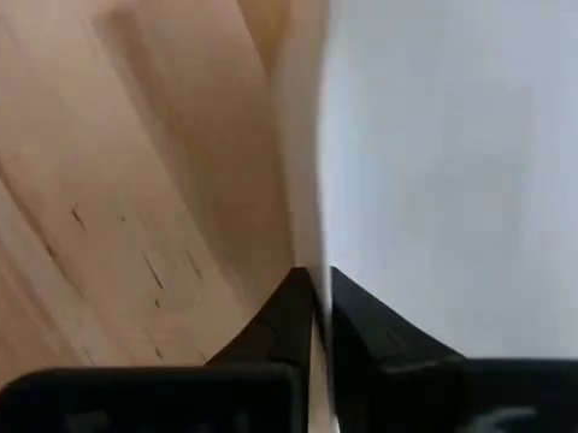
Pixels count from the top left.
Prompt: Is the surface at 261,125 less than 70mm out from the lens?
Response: no

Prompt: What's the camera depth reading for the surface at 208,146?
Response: around 133mm

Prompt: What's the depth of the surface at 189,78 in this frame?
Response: around 127mm

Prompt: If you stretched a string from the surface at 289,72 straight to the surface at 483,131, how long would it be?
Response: around 78mm

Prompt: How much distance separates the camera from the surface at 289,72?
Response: around 134mm

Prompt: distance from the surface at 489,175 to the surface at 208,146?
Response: around 109mm

